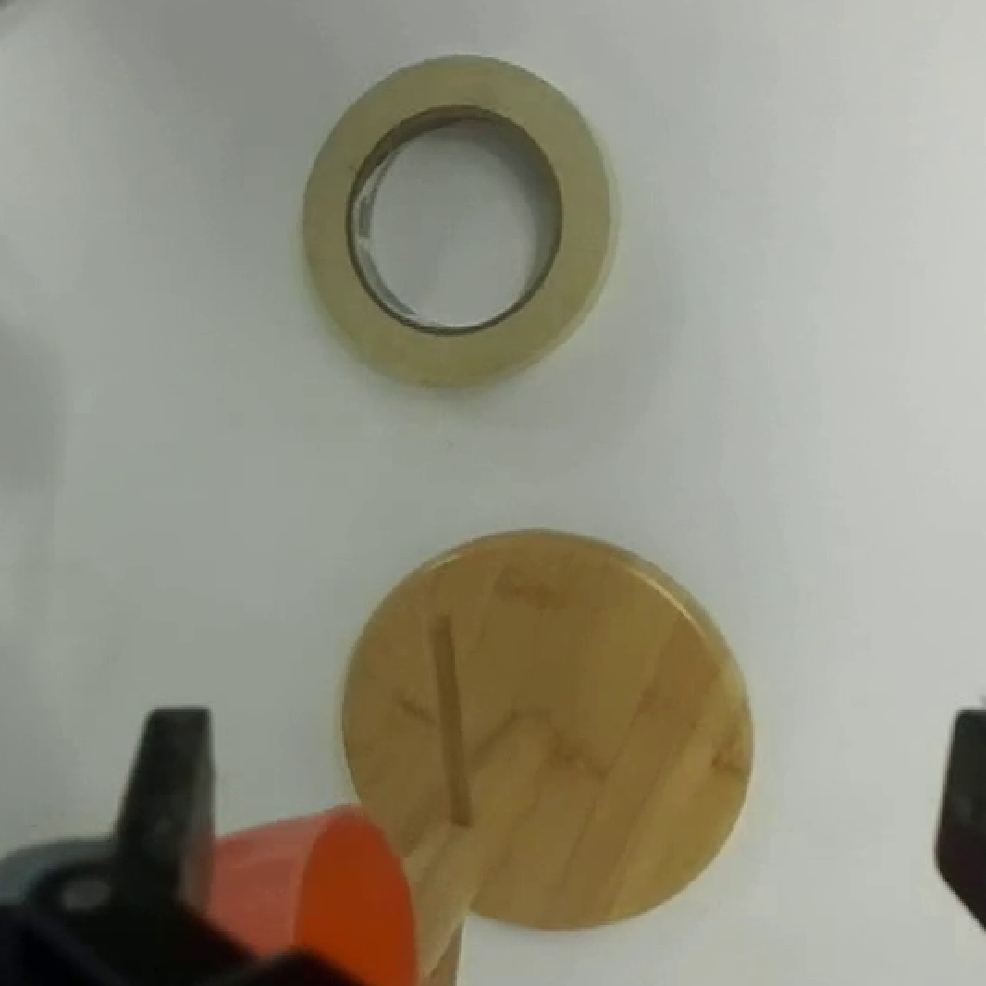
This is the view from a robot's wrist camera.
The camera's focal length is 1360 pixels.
gripper aperture needed for the tape roll?
A: 11 cm
B: 5 cm
C: 2 cm
A: 11 cm
the depth at the tape roll?
A: 68 cm
B: 48 cm
B: 48 cm
